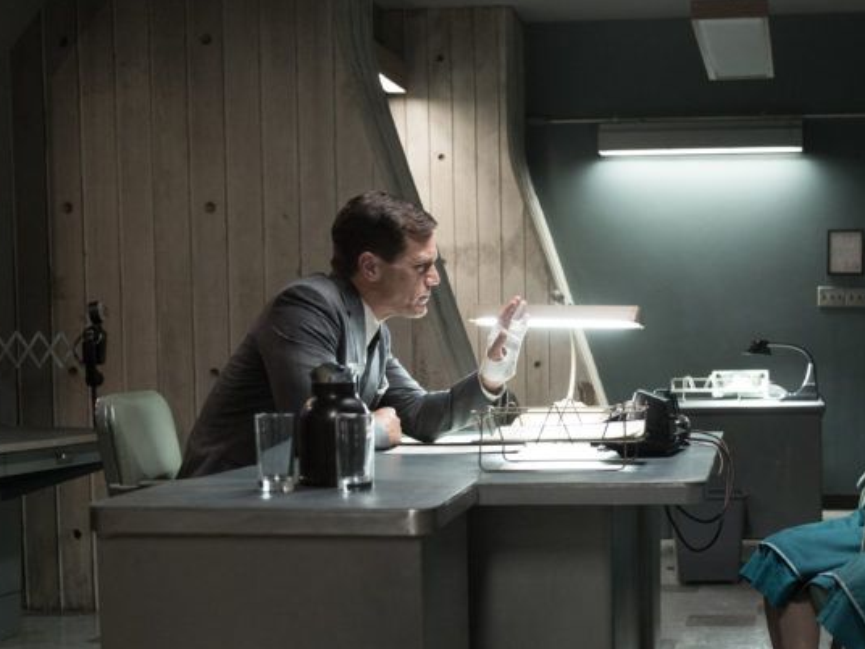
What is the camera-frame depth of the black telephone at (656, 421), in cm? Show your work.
Edges: (612, 438), (689, 438)
Actual size across the line of sight ≈ 16.9 cm
Size in pixels = 689 - 612 = 77 px
Focal length ≈ 1390 px
Depth = focal length × actual size / size in pixels = 1390 × 16.9 / 77 = 305.1 cm
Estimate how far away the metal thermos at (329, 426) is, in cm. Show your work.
Edges: (333, 363), (333, 489)
Actual size across the line of sight ≈ 21.7 cm
Size in pixels = 489 - 363 = 126 px
Depth = focal length × actual size / size in pixels = 1390 × 21.7 / 126 = 239.4 cm
